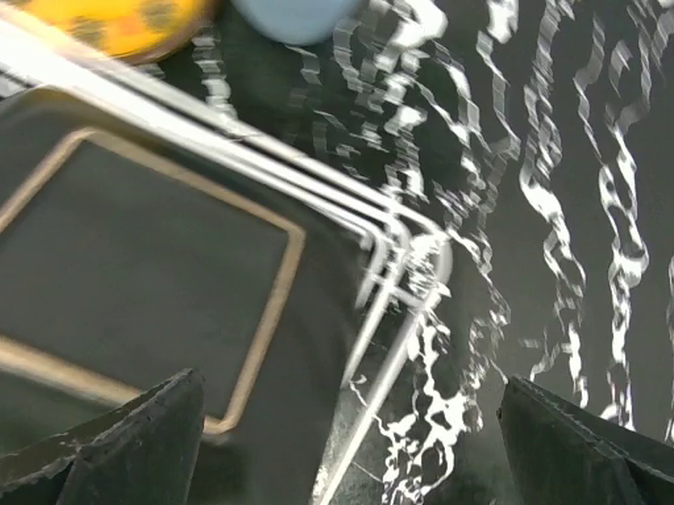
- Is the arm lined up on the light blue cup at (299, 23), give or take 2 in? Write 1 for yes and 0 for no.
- 1
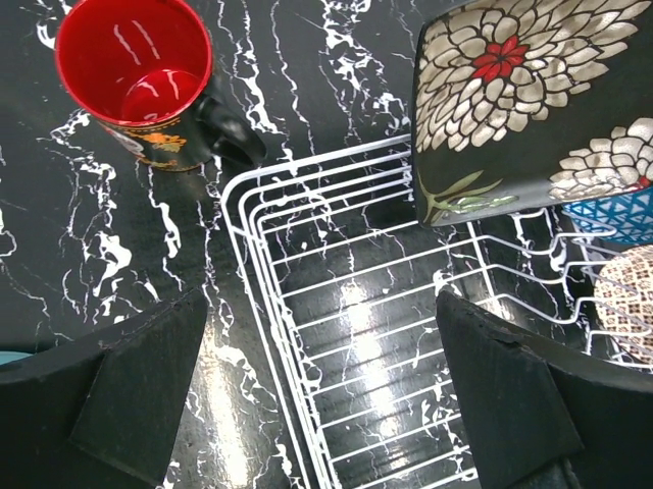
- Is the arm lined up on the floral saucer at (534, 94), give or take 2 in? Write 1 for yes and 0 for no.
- 0
